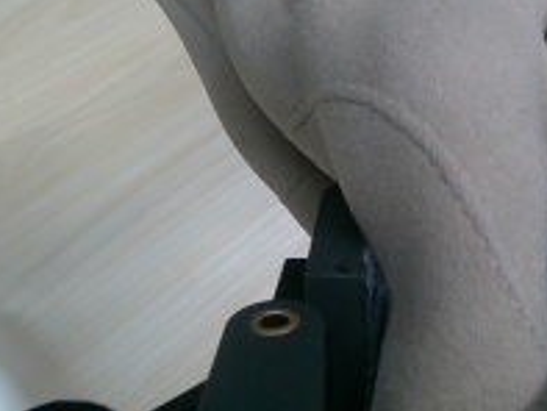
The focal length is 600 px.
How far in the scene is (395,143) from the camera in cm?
8.1

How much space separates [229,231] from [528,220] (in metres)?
0.249

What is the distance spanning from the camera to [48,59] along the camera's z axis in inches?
14.45

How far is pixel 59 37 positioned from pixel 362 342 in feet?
1.127

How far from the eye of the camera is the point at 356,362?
80 mm

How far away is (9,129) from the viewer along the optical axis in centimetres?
34.7

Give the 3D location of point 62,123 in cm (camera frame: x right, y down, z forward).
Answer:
(-11.0, -4.4, 34.9)

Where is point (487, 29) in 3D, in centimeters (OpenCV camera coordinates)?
(3.2, -2.6, 8.5)

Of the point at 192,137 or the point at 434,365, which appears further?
the point at 192,137

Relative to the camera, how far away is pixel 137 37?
37.7 centimetres

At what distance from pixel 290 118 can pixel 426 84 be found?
0.024 m

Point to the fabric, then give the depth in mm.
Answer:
[453,201], 77 mm

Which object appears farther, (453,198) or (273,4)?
(273,4)

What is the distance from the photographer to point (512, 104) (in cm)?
8.3

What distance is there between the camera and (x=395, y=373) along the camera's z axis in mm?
77

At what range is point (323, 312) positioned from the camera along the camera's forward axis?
0.080m

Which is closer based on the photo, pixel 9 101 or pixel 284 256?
pixel 284 256

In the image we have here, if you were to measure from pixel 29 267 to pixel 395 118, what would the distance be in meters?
0.269
